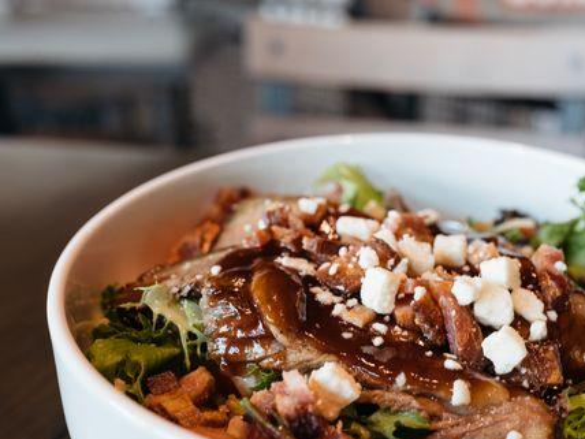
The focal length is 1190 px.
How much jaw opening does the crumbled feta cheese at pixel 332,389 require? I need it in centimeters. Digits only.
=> 1.5
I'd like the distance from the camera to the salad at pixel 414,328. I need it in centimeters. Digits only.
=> 35.3
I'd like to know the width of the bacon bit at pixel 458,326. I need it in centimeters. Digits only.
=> 0.9
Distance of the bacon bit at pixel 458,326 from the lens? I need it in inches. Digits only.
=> 13.7
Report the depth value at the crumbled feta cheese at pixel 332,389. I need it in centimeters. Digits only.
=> 32.4
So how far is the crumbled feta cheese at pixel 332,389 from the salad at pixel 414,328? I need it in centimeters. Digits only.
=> 3.9
